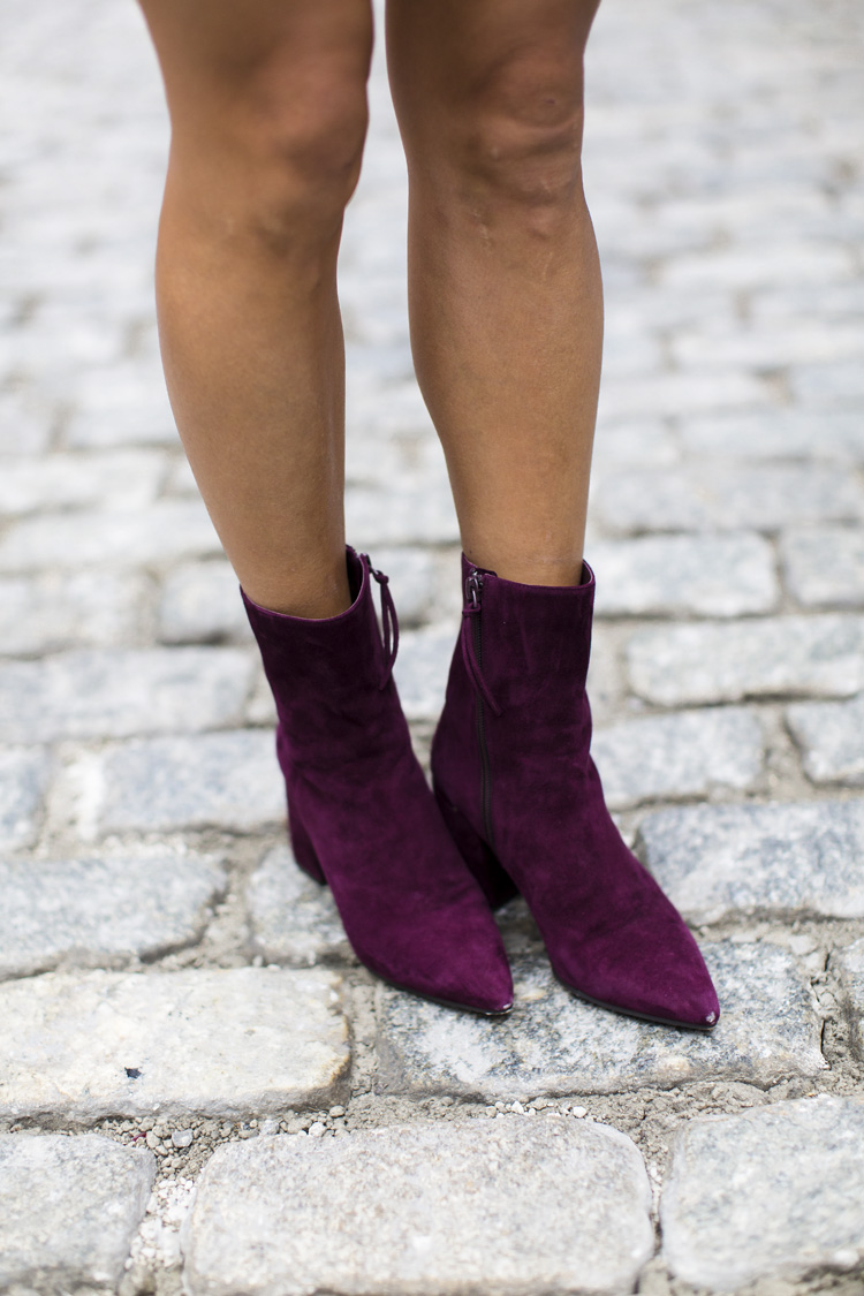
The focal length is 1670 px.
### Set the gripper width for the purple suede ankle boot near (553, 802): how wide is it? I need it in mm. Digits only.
94

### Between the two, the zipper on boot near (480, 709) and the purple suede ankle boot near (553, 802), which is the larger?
purple suede ankle boot

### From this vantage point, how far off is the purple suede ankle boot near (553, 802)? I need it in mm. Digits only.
1019

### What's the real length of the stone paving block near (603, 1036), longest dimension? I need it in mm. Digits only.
258

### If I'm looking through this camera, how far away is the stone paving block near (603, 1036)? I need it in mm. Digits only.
988

